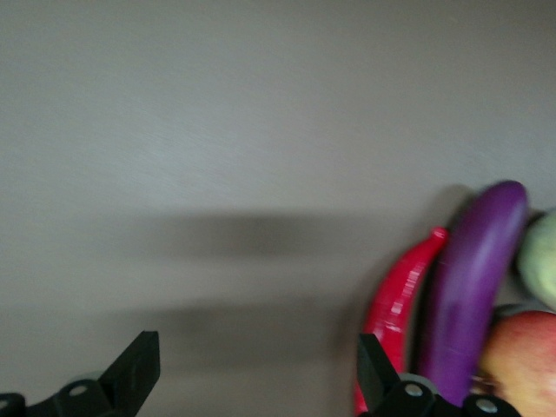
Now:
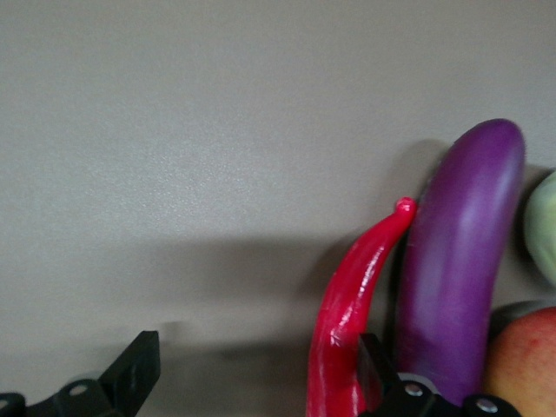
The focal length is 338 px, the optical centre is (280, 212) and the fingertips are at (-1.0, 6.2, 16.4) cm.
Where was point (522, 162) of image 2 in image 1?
[524, 213]
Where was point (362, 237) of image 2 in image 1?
[406, 254]
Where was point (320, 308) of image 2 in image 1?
[375, 301]
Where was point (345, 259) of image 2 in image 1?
[393, 268]
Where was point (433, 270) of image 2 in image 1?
[456, 283]
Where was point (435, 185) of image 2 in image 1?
[463, 223]
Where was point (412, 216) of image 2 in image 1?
[444, 242]
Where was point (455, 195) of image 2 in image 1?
[476, 232]
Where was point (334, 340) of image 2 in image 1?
[386, 325]
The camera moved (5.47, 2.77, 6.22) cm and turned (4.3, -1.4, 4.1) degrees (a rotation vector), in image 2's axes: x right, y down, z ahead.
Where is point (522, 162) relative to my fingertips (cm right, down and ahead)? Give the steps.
In image 1: (524, 213)
Lens distortion: small
With the camera's turn undone = (524, 213) rotated by (-4.3, 1.4, -4.1) degrees = (537, 221)
Parallax in y = 221 - 162 = 59 px
Pixels from centre = 221 - 212 = 9 px
Depth = (focal length × move down - pixels from centre × move ahead) / parallax = (338 × 2.77 - 9 × 6.22) / 59 = (936.26 - 55.98) / 59 = 880.28 / 59 = 14.9 cm
Right of the camera = (x - centre x) × depth / focal length = (522 - 280) × 14.9 / 338 = 10.7 cm
Down from the camera = (y - centre y) × depth / focal length = (162 - 212) × 14.9 / 338 = -2.2 cm
Offset = (right, down, depth) - fingertips = (10.7, -2.2, 14.9) - (-1.0, 6.2, 16.4) = (11.7, -8.4, -1.5) cm
Between the fingers? no
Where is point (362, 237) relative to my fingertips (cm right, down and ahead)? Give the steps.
In image 1: (406, 254)
Lens distortion: small
With the camera's turn undone = (406, 254) rotated by (-4.3, 1.4, -4.1) degrees = (421, 271)
Parallax in x = 421 - 362 = 59 px
Pixels from centre = 421 - 280 = 141 px
Depth = (focal length × move right - pixels from centre × move ahead) / parallax = (338 × 5.47 - 141 × 6.22) / 59 = (1848.86 - 877.02) / 59 = 971.84 / 59 = 16.5 cm
Right of the camera = (x - centre x) × depth / focal length = (362 - 280) × 16.5 / 338 = 4.0 cm
Down from the camera = (y - centre y) × depth / focal length = (237 - 212) × 16.5 / 338 = 1.2 cm
Offset = (right, down, depth) - fingertips = (4.0, 1.2, 16.5) - (-1.0, 6.2, 16.4) = (5.0, -5.0, 0.1) cm
Between the fingers? no
